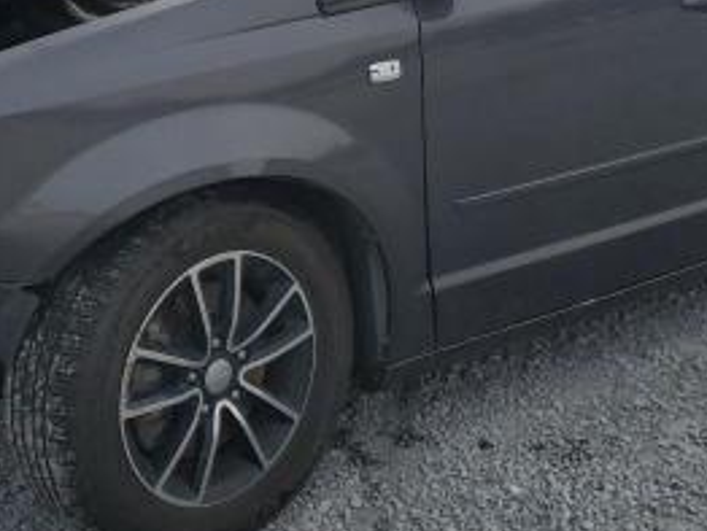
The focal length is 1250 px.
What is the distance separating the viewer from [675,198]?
3297mm

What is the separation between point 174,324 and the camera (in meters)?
2.57

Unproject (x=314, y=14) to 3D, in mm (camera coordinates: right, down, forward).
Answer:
(-81, -520, 2555)

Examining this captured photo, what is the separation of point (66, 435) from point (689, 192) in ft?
5.82

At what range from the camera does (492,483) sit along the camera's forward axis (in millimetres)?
2985

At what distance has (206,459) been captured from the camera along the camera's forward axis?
2663mm

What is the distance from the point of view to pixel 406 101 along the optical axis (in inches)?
106

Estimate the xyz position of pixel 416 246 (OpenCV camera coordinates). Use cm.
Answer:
(14, -4, 281)

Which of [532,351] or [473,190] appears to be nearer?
[473,190]

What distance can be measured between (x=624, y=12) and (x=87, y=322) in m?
1.50

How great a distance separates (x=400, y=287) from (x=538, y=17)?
70cm

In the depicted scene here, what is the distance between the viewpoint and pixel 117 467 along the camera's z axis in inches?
98.8

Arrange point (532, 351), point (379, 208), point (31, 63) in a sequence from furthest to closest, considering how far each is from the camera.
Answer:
point (532, 351) > point (379, 208) > point (31, 63)

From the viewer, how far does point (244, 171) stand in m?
2.47

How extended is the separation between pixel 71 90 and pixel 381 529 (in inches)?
47.0

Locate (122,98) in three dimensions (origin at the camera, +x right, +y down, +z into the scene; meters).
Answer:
(-0.44, -0.32, 2.34)

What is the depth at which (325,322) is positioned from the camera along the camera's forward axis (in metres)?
2.75

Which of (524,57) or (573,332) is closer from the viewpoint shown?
(524,57)

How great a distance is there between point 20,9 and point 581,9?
1.30 meters

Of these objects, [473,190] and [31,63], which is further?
[473,190]

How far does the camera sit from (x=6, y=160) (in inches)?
88.5

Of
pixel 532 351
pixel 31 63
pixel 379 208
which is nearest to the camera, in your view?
pixel 31 63

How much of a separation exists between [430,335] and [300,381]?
347mm
